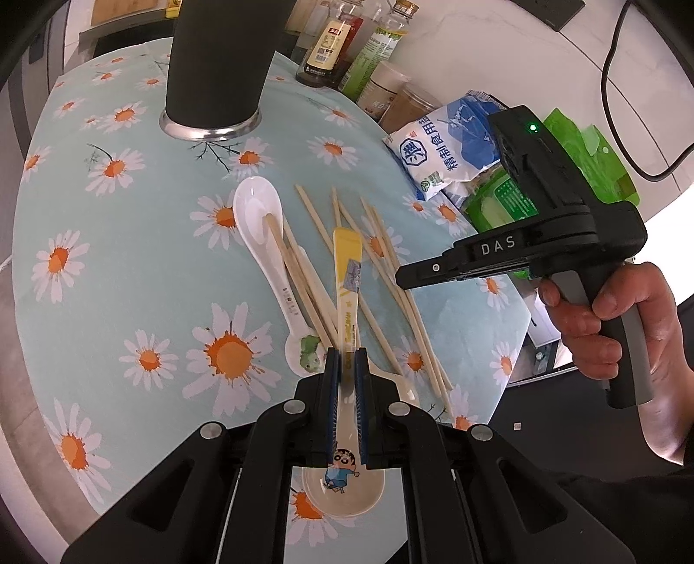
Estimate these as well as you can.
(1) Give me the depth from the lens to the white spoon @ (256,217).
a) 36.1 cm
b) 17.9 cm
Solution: b)
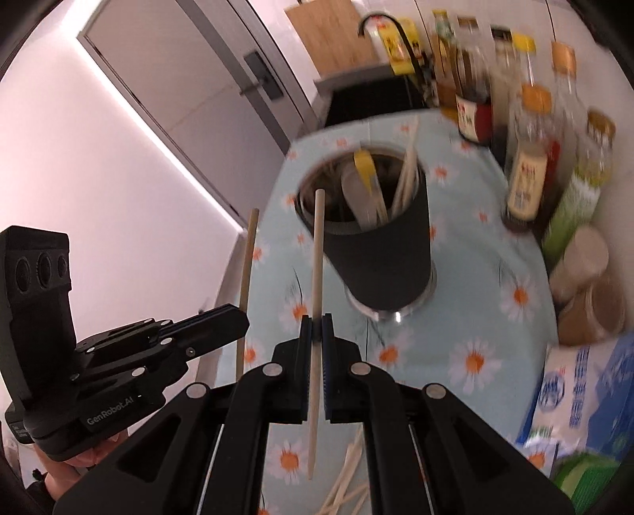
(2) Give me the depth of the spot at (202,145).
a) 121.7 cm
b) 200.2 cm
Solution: a)
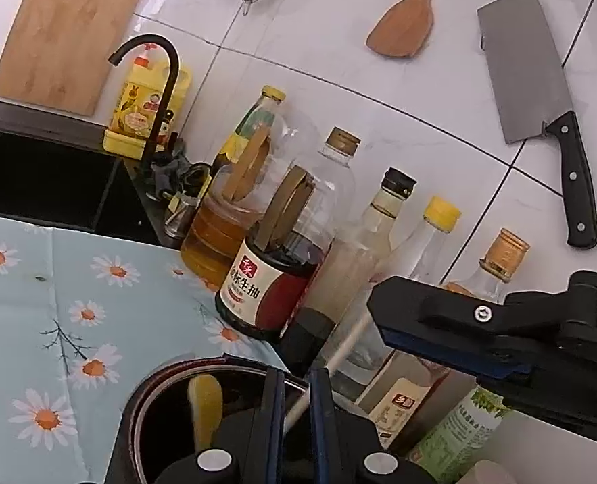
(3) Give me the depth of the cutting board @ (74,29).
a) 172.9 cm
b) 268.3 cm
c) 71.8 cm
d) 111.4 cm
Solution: c)
